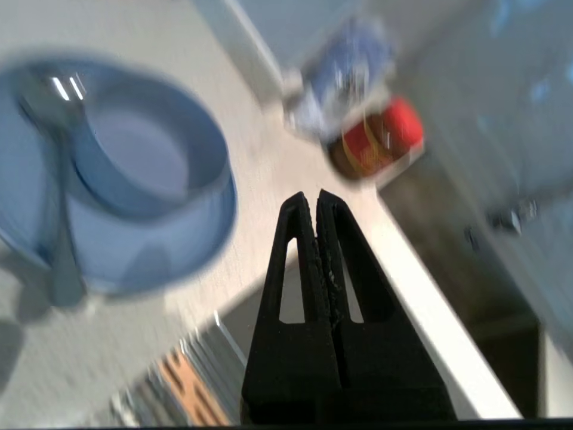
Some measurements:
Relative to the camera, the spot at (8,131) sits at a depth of 255 mm.
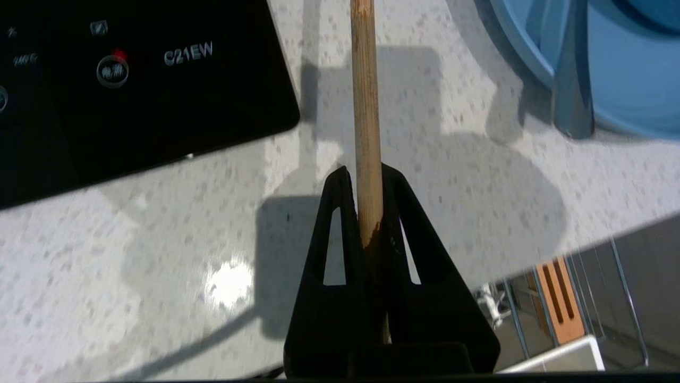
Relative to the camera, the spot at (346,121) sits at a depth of 165 mm.
